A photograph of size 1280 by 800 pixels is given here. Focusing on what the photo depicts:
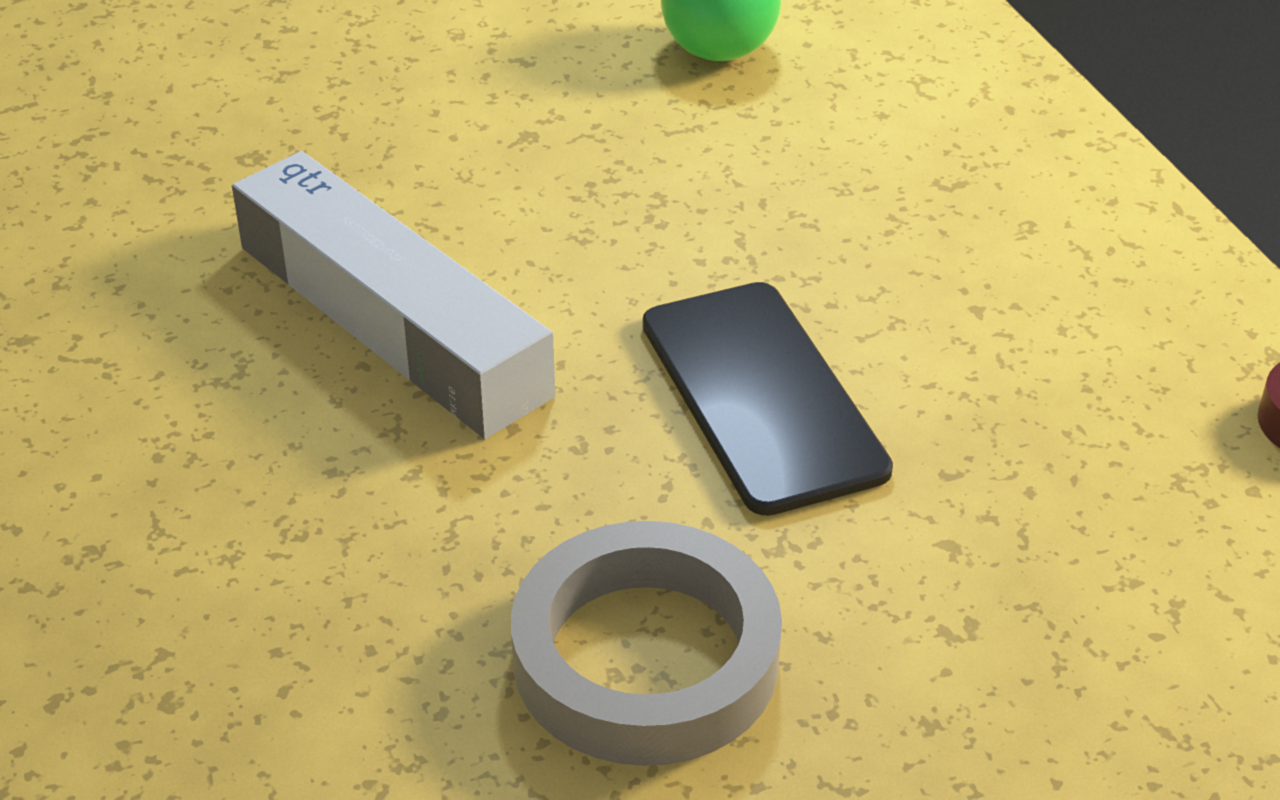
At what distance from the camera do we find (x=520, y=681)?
77.7 centimetres

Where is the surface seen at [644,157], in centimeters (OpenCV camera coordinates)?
(0.2, -12.7, 105.0)

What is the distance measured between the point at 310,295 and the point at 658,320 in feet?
0.549

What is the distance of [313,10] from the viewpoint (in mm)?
1157

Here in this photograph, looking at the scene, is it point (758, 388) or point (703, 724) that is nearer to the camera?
point (703, 724)

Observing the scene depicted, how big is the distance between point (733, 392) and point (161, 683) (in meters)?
0.281

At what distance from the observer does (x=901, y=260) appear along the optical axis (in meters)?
0.986

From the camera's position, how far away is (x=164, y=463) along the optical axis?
0.880 metres

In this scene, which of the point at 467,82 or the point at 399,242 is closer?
the point at 399,242

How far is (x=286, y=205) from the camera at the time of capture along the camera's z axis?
0.952 metres

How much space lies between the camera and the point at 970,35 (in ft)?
3.734

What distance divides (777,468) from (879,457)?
45mm

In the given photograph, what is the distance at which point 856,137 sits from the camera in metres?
1.064

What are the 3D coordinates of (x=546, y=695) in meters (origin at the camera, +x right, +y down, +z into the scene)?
(-0.035, 0.111, 0.756)

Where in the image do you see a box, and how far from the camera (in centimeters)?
(397, 293), 90.4 centimeters

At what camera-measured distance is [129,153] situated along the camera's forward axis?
1.052 metres

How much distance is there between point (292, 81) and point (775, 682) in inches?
19.35

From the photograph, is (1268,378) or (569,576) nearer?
(569,576)
